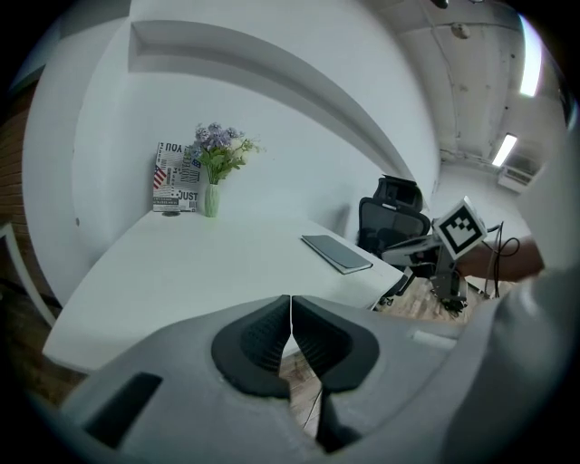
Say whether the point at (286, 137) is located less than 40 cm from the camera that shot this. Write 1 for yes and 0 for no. 0
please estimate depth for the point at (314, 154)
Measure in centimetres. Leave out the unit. 72.0
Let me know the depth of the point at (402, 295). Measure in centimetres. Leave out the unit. 142.1
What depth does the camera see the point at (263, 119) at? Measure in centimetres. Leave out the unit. 51.8
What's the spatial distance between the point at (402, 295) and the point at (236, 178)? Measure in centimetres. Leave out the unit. 224.3
